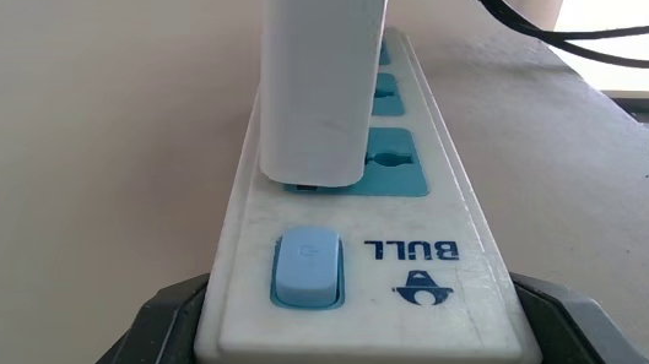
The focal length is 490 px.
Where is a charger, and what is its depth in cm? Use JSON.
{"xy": [323, 72], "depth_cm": 8.9}
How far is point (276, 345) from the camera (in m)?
0.078
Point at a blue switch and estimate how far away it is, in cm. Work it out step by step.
Position in the image: (306, 269)
Opposite edges: (274, 268), (341, 268)
Apparent span = 341 − 274 = 67 px
True span ≈ 1.2 cm
Distance from the camera = focal length × true span ÷ apparent span = 490 × 1.2 ÷ 67 = 8.8 cm
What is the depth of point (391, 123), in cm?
13.7
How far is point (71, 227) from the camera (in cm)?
15.2
